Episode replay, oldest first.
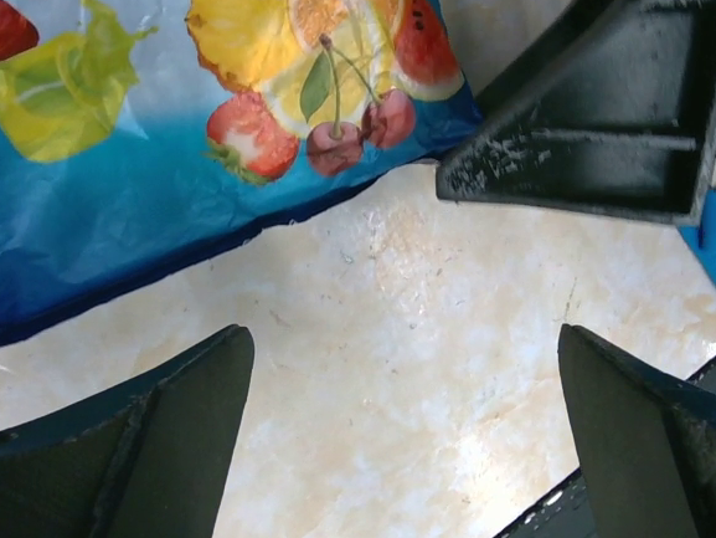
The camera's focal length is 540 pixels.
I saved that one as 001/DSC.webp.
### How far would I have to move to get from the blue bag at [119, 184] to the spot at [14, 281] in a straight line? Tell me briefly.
It comes to 3.6cm.

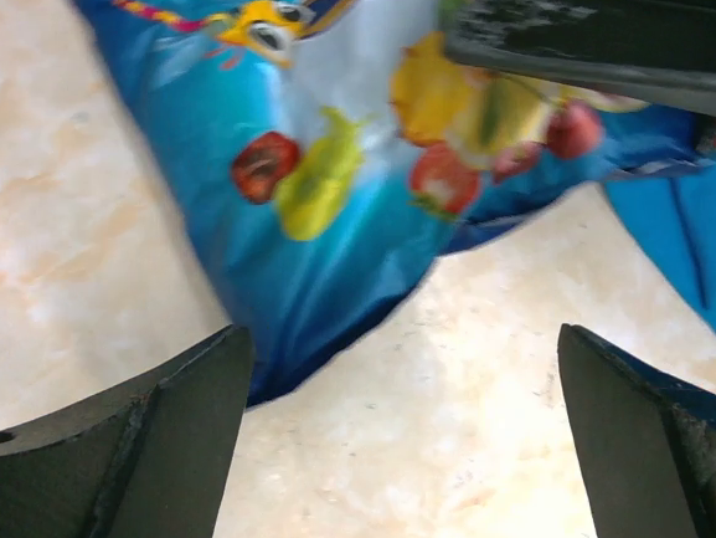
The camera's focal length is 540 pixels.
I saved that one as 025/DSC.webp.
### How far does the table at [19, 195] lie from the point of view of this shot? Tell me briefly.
Roughly 20.8cm.

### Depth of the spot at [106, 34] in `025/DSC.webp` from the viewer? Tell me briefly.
The depth is 20.3cm.

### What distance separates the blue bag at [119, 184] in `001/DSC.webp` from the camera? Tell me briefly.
Its depth is about 15.4cm.

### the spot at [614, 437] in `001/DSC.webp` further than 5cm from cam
Yes.

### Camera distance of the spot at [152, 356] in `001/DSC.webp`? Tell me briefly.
The spot at [152, 356] in `001/DSC.webp` sits about 21.3cm away.

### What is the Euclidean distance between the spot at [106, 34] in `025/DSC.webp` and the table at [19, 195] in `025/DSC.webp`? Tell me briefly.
6.7cm

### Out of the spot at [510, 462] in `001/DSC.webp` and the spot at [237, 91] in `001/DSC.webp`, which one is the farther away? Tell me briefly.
Farther: the spot at [510, 462] in `001/DSC.webp`

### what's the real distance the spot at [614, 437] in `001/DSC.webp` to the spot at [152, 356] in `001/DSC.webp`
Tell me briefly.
Somewhere around 17.0cm.

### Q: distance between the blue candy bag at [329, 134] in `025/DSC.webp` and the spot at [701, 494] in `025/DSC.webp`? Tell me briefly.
Just about 14.8cm.

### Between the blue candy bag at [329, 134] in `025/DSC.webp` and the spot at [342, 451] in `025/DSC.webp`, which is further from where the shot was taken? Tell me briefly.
The spot at [342, 451] in `025/DSC.webp` is deeper.

